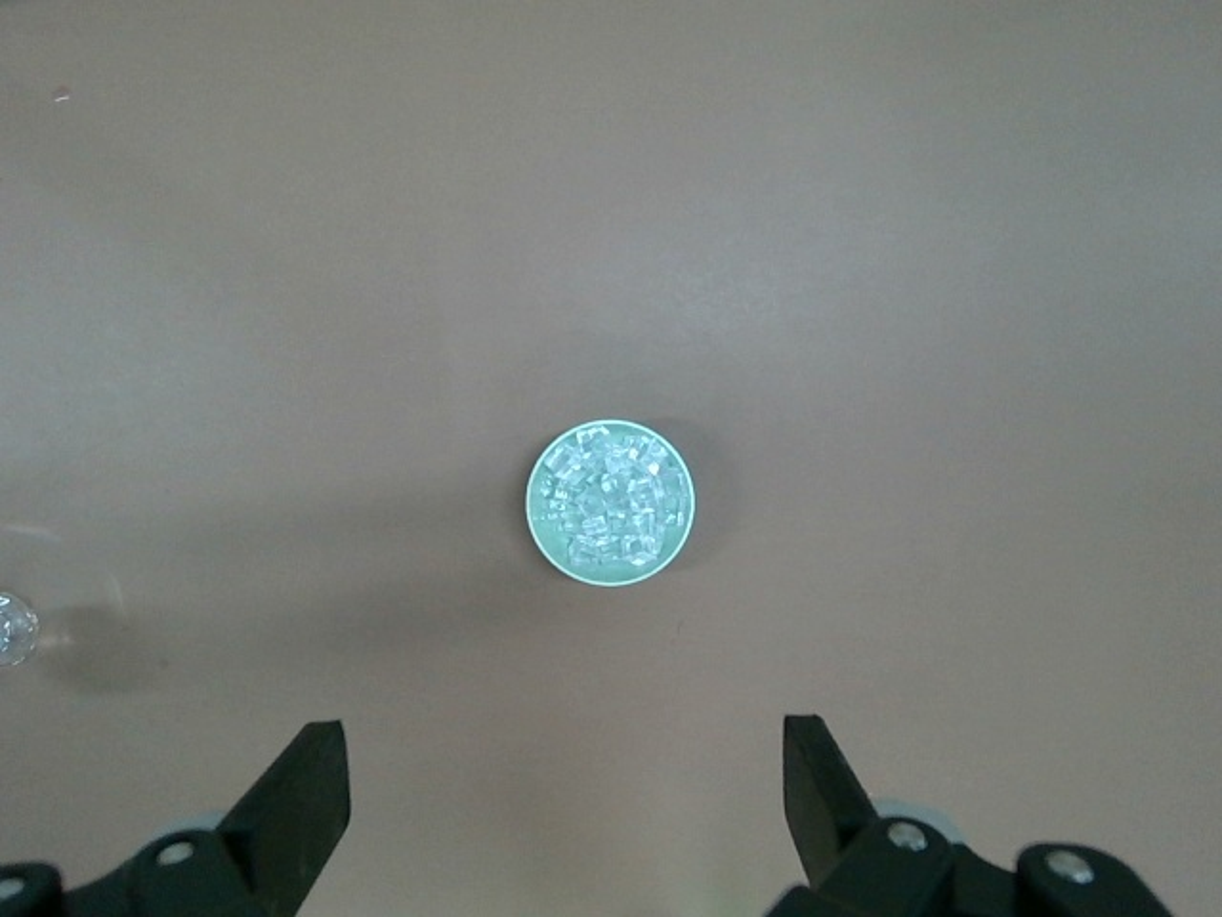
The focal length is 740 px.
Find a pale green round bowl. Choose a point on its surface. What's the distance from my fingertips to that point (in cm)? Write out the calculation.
Where the fingertips would meet: at (566, 730), depth ≈ 16.4 cm
Pale green round bowl: at (554, 543), depth ≈ 60.3 cm
Ahead = object depth − fingertip depth = 60.3 − 16.4 = 43.9 cm
Right of the fingertips ≈ -3.8 cm
Down from the fingertips ≈ 0.7 cm
Total distance = √(ahead² + right² + down²) = √(43.9² + (-3.8)² + 0.7²) = 44.1 cm
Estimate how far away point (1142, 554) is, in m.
0.649
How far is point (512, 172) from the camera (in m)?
0.606
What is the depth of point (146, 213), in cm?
60.8
